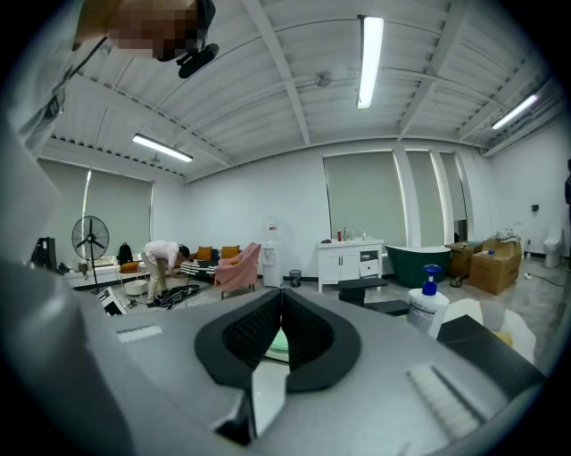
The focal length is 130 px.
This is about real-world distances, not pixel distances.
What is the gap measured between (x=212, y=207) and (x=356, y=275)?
3.299 metres

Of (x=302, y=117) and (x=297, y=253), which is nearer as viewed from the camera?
(x=302, y=117)

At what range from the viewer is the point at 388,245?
2.040 metres

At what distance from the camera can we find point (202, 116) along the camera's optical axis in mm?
1489

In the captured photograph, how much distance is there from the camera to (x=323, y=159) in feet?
7.909

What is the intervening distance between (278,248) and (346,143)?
94.25 inches

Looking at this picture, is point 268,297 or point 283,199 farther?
point 283,199

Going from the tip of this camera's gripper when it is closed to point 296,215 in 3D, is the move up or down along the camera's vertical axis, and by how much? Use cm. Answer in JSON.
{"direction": "up", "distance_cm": 21.9}

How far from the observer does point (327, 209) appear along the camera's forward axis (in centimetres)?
230.6

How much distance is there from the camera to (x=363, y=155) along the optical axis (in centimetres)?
221.5

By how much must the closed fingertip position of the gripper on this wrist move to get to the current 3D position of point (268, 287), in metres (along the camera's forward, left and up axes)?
(2.141, 0.280, -1.049)

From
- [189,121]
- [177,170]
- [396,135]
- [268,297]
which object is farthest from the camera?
[177,170]

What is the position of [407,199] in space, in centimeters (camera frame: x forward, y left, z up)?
(193.8, -224.3, 45.9)

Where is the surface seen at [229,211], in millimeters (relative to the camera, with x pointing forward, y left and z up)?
(2899, 1226, 304)

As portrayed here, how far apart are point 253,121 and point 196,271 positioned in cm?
297.3

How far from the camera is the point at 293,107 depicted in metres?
1.444

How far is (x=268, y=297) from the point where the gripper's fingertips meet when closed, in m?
0.015

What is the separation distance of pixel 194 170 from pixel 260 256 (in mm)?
2965

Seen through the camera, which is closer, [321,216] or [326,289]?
[326,289]

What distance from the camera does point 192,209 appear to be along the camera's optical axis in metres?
3.319

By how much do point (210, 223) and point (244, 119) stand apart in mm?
2403

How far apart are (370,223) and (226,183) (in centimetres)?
316.7

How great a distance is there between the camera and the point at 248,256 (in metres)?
1.752

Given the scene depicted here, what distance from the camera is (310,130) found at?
2117 mm

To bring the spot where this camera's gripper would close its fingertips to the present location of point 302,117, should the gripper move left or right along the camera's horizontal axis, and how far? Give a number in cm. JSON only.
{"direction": "right", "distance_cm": 26.1}

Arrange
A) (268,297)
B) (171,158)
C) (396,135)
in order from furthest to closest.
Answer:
(171,158), (396,135), (268,297)

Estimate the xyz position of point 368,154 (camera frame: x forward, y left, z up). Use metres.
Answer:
(2.193, -1.620, 1.369)
